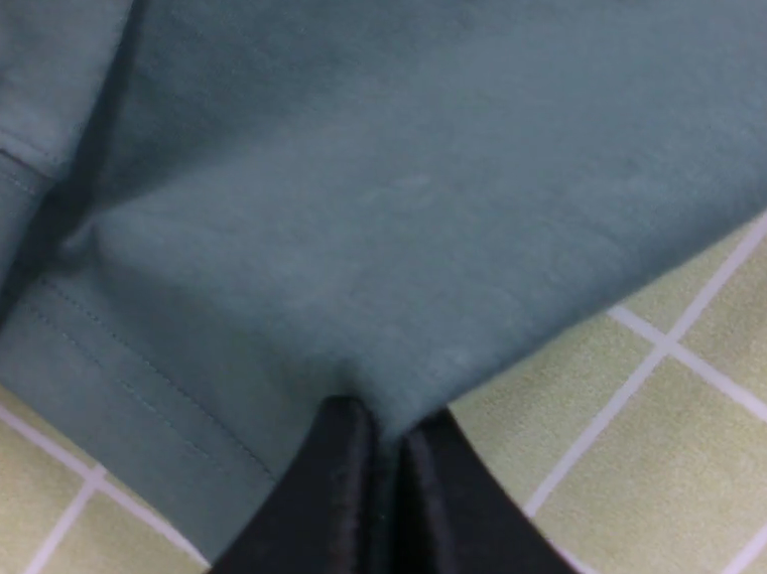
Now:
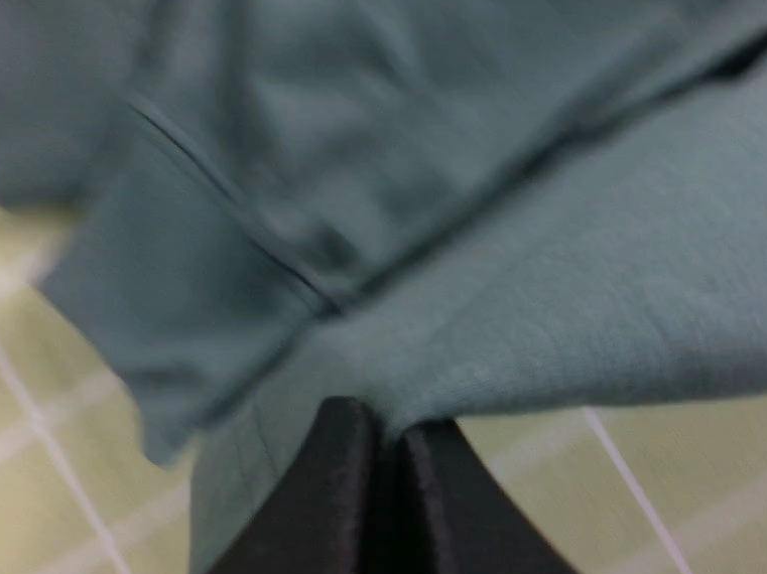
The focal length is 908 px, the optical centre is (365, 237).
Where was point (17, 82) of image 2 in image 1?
out of view
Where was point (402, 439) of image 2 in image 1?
on the gripper
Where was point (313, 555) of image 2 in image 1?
on the gripper
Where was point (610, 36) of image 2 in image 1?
out of view
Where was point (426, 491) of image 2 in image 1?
on the gripper
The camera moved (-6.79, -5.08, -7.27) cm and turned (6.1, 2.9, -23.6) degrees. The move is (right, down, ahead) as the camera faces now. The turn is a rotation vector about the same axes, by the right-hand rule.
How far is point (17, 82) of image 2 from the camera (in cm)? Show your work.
In image 1: out of view, so can't triangulate
Depth ≈ 26.7 cm
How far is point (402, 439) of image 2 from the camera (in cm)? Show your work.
In image 1: it moves with the camera, so can't triangulate
Depth ≈ 10.3 cm
